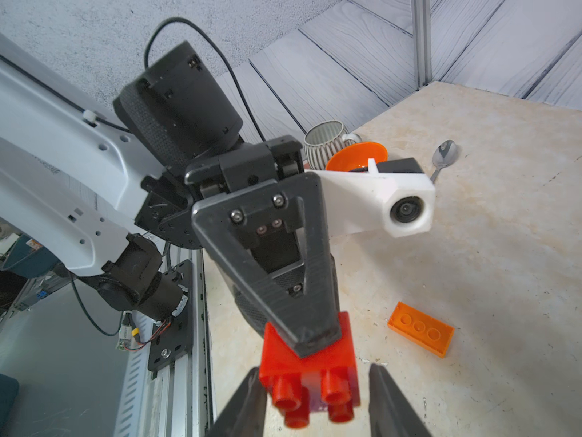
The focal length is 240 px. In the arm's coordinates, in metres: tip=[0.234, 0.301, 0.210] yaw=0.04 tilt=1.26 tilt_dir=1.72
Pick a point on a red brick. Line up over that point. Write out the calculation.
Red brick: at (308, 362)
Going straight down, the gripper lands at: (320, 371)
Offset right in the picture ~ 0.002 m
Offset up in the picture ~ -0.003 m
Picture right, in the arm's axes = (cos(yaw), sin(yaw)) = (cos(0.04), sin(0.04)) = (0.999, 0.040)
Picture up, in the arm's axes = (-sin(yaw), cos(yaw)) = (-0.040, 0.999)
Move = offset right * picture right + offset up * picture up = 0.002 * (0.999, 0.040) + (-0.003) * (-0.040, 0.999) = (0.002, -0.003) m
New position = tip + move = (0.234, 0.301) + (0.002, -0.003) = (0.236, 0.298) m
Distance to move = sqrt(0.002**2 + (-0.003)**2) = 0.004 m
Already lined up (within 0.02 m)? 0.004 < 0.02, so yes
